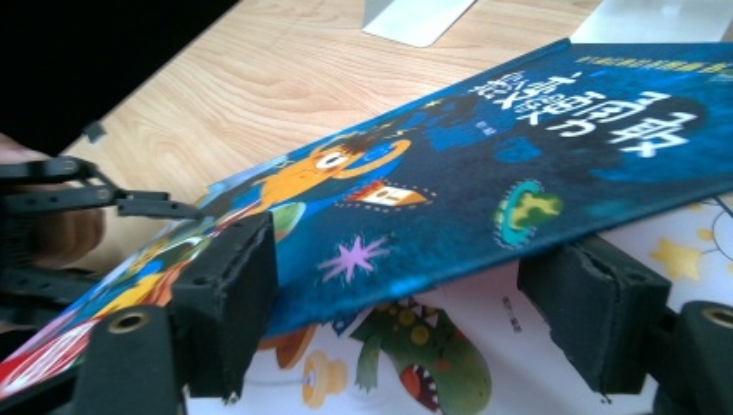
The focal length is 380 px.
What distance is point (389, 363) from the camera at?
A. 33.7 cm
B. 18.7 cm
B

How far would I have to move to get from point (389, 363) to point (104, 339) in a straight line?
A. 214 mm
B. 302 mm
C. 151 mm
C

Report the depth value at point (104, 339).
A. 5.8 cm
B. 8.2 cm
A

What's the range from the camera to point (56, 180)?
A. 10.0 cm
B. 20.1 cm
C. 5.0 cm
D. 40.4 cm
B

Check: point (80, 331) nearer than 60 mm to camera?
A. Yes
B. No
B

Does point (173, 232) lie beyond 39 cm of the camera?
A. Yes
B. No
B

